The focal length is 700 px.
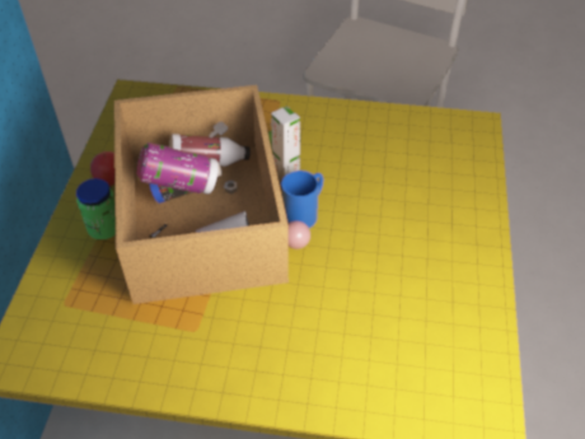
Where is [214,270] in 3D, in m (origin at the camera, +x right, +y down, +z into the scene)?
(-0.146, 0.094, 1.303)

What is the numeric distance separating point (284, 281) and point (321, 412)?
27.8 cm

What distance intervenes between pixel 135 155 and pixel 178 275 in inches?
15.74

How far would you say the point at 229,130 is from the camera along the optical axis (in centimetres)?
156.9

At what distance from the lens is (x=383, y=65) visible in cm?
244.9

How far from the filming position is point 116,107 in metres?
1.454

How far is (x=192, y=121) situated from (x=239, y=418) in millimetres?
660

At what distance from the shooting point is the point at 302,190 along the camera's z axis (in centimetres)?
147.1

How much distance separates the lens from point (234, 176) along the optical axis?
61.32 inches

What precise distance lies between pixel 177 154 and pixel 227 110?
8.44 inches

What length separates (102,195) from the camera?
1364 mm

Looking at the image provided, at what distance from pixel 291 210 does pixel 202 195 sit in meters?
0.220

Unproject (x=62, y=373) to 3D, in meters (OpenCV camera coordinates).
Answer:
(-0.408, 0.273, 1.242)

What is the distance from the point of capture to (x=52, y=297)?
1349 millimetres

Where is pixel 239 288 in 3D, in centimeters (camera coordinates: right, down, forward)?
(-10.3, 13.3, 135.9)

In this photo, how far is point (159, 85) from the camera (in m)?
1.769

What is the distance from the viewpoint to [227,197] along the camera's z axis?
151.5cm
